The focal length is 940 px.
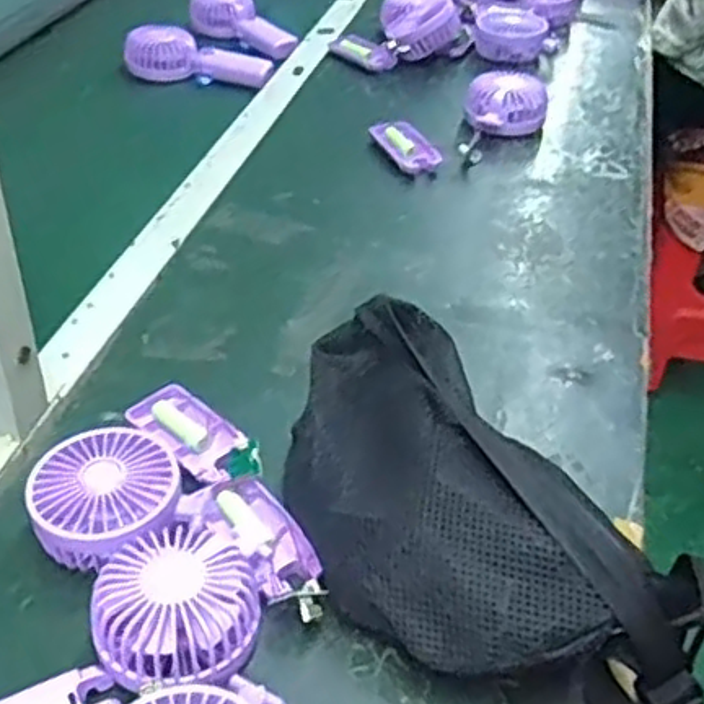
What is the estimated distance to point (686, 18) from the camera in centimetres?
140.0

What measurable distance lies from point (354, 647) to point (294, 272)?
0.37m

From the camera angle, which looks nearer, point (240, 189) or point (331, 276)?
point (331, 276)

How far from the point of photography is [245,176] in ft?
3.04

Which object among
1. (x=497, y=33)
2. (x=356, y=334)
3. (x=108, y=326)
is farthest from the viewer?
(x=497, y=33)

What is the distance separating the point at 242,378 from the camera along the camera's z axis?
0.70 m

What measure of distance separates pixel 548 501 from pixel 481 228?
1.458ft

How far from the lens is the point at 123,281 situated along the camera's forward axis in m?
0.79

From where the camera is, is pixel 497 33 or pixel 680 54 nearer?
pixel 497 33

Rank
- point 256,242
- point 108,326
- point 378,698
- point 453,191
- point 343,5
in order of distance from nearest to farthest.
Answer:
point 378,698
point 108,326
point 256,242
point 453,191
point 343,5

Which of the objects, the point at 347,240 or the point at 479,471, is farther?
the point at 347,240

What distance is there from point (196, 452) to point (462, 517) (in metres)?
0.21

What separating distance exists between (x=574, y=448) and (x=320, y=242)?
1.028ft

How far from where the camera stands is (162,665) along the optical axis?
0.47 m

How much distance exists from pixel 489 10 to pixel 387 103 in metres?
0.30

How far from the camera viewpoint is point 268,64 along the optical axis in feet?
3.87

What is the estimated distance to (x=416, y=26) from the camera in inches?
46.16

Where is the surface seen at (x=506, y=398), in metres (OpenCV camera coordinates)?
(0.111, 0.033, 0.684)

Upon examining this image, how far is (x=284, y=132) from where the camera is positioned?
0.99 meters

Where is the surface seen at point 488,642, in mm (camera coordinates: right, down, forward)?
(67, 143, 470)

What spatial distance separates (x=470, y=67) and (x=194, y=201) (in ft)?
1.60

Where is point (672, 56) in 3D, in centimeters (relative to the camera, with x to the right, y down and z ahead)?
(50.9, -47.1, 148.7)

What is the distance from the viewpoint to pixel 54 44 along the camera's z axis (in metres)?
1.25
